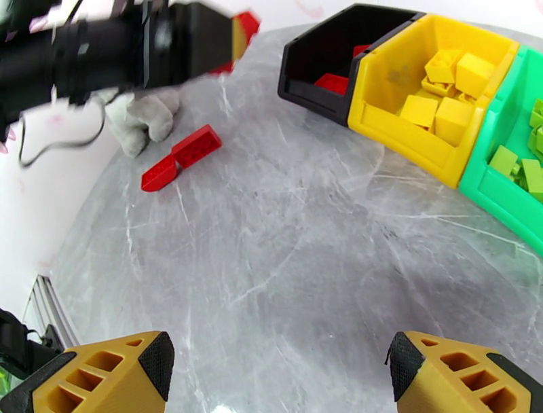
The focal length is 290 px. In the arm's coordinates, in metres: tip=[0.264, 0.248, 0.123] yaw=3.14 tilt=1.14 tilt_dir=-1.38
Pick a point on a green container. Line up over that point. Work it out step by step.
Green container: at (496, 194)
Going straight down, the gripper lands at: (347, 365)
Offset right in the picture ~ 0.129 m
Offset up in the picture ~ 0.082 m
Picture right, in the arm's axes = (cos(yaw), sin(yaw)) = (cos(3.14), sin(3.14)) = (-1.000, 0.002)
Picture up, in the arm's axes = (-sin(yaw), cos(yaw)) = (-0.002, -1.000)
Move = offset right * picture right + offset up * picture up = 0.129 * (-1.000, 0.002) + 0.082 * (-0.002, -1.000) = (-0.129, -0.082) m
Goal = tip + move = (0.264, 0.248) + (-0.129, -0.082) = (0.135, 0.166) m
Length of the move = sqrt((-0.129)**2 + (-0.082)**2) = 0.153 m
Already lined up (within 0.02 m)? 0.153 >= 0.02, so no
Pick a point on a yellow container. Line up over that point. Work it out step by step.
Yellow container: at (391, 75)
Going straight down, the gripper lands at: (347, 365)
Offset right in the picture ~ 0.093 m
Offset up in the picture ~ 0.231 m
Picture right, in the arm's axes = (cos(yaw), sin(yaw)) = (cos(3.14), sin(3.14)) = (-1.000, 0.002)
Picture up, in the arm's axes = (-sin(yaw), cos(yaw)) = (-0.002, -1.000)
Move = offset right * picture right + offset up * picture up = 0.093 * (-1.000, 0.002) + 0.231 * (-0.002, -1.000) = (-0.093, -0.231) m
Goal = tip + move = (0.264, 0.248) + (-0.093, -0.231) = (0.171, 0.017) m
Length of the move = sqrt((-0.093)**2 + (-0.231)**2) = 0.249 m
Already lined up (within 0.02 m)? 0.249 >= 0.02, so no
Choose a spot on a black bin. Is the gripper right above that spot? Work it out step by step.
Black bin: at (323, 52)
Going straight down, the gripper lands at: (347, 365)
Offset right in the picture ~ 0.034 m, after correcting for the viewing angle (in raw pixels, the point is left of the landing spot)
Offset up in the picture ~ 0.338 m
Picture right, in the arm's axes = (cos(yaw), sin(yaw)) = (cos(3.14), sin(3.14)) = (-1.000, 0.002)
Picture up, in the arm's axes = (-sin(yaw), cos(yaw)) = (-0.002, -1.000)
Move = offset right * picture right + offset up * picture up = 0.034 * (-1.000, 0.002) + 0.338 * (-0.002, -1.000) = (-0.035, -0.338) m
Goal = tip + move = (0.264, 0.248) + (-0.035, -0.338) = (0.229, -0.090) m
Length of the move = sqrt((-0.035)**2 + (-0.338)**2) = 0.340 m
Lined up (within 0.02 m)? 0.340 >= 0.02, so no
